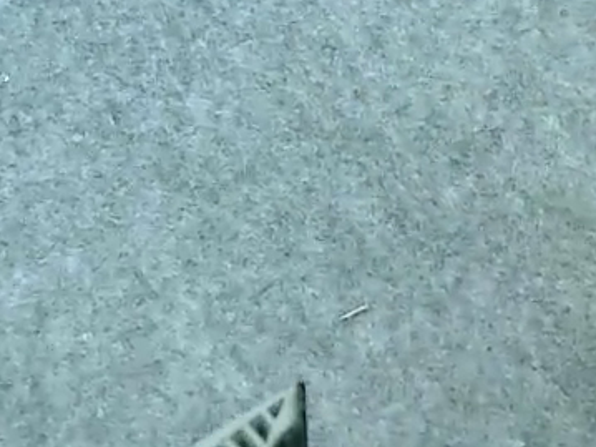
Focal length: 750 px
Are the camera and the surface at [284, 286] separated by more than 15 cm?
yes
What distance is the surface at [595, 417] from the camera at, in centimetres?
23.0 cm
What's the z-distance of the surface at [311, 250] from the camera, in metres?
0.243 m
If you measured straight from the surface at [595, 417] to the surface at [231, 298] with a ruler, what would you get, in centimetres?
12.3 cm
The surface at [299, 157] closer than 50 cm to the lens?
yes
